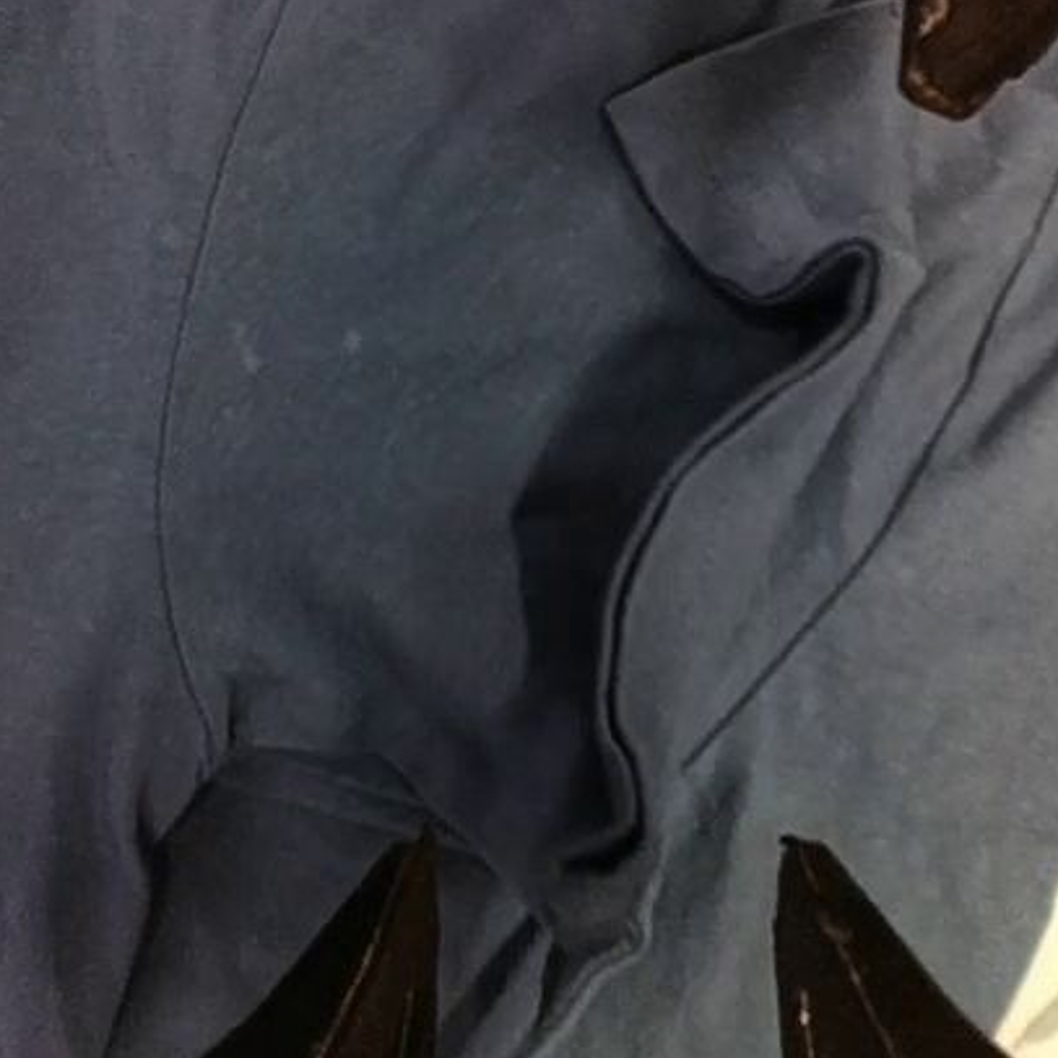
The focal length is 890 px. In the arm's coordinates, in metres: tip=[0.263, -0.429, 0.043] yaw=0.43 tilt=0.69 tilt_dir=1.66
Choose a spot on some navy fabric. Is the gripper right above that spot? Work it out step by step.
Navy fabric: pixel (412, 347)
Going straight down, the gripper lands at: (559, 831)
Gap right in the image ≈ -0.022 m
Gap up in the image ≈ 0.073 m
Image right, in the arm's axes = (cos(yaw), sin(yaw)) = (cos(0.43), sin(0.43)) = (0.909, 0.417)
Image up, in the arm's axes = (-sin(yaw), cos(yaw)) = (-0.417, 0.909)
Move = gap right · image right + gap up · image up = -0.022 · (0.909, 0.417) + 0.073 · (-0.417, 0.909) = (-0.050, 0.057) m
Target = tip + move = (0.263, -0.429) + (-0.050, 0.057) = (0.213, -0.372) m
Length of the move = √((-0.050)² + 0.057²) = 0.076 m
Lined up (within 0.02 m)? 0.076 ≥ 0.02, so no
